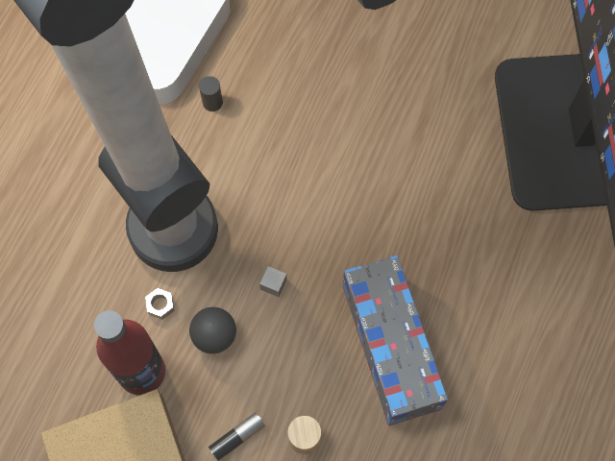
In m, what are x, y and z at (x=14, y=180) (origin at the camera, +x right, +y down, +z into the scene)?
(-0.385, -0.066, 1.422)

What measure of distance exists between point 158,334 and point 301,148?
1.019 ft

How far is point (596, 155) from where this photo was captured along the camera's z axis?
142.0 cm

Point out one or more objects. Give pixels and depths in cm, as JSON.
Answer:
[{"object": "cylinder", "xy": [304, 434], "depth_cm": 126.4}, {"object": "ball", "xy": [212, 330], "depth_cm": 129.5}]

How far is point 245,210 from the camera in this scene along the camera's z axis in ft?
4.614

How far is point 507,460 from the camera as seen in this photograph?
1299mm

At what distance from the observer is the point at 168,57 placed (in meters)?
1.478

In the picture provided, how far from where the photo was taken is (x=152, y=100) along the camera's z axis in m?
1.018

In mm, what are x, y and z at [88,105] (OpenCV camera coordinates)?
(-198, -113, 976)

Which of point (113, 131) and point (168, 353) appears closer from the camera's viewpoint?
point (113, 131)

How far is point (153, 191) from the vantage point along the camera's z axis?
1.171 metres

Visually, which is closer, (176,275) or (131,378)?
(131,378)

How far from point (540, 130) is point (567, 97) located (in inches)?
2.45

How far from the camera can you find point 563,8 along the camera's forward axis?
1.506 metres

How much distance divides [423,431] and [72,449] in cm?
41.7

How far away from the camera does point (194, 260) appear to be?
1360 millimetres

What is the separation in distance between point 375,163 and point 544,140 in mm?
226

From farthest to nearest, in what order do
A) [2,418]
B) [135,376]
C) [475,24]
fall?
[475,24] > [2,418] > [135,376]
